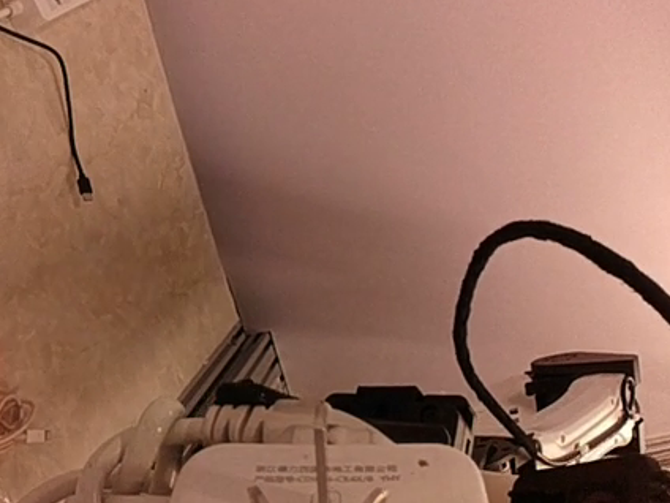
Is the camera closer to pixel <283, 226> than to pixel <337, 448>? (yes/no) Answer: No.
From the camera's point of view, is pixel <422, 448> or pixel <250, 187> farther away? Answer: pixel <250, 187>
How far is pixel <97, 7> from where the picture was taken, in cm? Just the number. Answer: 50.4
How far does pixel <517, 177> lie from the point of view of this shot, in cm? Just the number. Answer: 66.8
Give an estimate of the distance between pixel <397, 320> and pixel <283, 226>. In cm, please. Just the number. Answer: 19.8
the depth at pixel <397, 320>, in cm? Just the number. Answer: 75.2
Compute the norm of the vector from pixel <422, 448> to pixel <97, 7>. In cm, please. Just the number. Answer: 56.1
